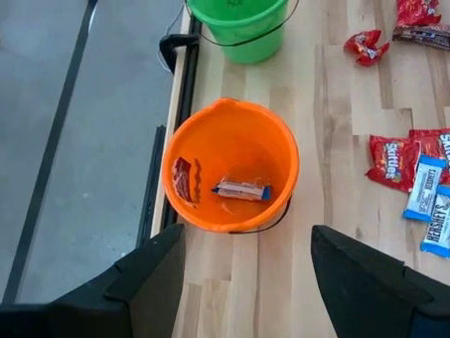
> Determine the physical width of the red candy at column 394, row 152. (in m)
Approximately 0.057 metres
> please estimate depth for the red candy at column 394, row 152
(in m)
Approximately 0.465 metres
